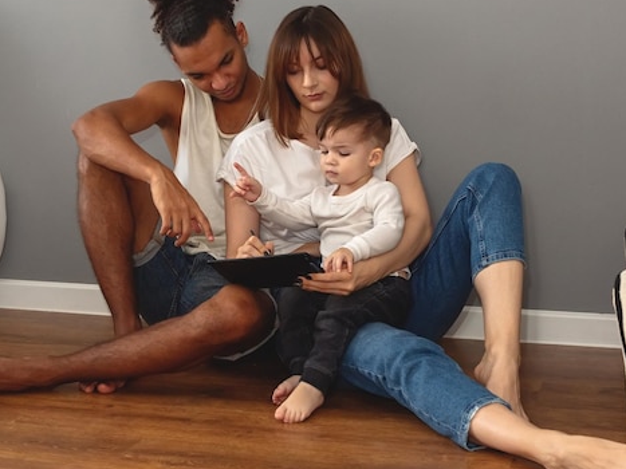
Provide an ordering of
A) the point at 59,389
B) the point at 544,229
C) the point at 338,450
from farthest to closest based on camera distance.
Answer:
the point at 544,229 → the point at 59,389 → the point at 338,450

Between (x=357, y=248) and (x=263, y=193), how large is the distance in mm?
249

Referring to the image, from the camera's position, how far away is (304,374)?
7.44 feet

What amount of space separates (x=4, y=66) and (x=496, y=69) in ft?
4.54

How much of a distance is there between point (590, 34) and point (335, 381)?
3.58ft

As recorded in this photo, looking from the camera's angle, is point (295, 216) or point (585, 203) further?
point (585, 203)

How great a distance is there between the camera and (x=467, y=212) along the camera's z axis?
2.34 m

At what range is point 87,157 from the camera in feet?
8.26

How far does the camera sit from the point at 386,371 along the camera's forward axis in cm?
218

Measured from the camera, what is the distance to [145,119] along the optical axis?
8.57ft

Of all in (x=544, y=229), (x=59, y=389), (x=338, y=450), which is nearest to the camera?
(x=338, y=450)

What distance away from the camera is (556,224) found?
287cm

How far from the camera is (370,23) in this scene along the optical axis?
2.90 meters

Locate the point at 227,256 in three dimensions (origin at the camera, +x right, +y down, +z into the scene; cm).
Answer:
(-19, 5, 245)

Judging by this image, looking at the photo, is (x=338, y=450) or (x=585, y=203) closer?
(x=338, y=450)

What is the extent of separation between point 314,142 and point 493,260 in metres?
0.49

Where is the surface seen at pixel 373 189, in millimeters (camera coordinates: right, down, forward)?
(125, -93, 2354)

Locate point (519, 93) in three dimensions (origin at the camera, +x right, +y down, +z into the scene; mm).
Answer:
(518, -355, 2840)

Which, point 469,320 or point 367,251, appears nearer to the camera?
point 367,251

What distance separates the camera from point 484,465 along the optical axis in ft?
6.46

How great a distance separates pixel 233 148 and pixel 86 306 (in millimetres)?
987

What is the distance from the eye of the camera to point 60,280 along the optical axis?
3.28 metres

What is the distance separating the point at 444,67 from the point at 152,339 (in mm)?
1076
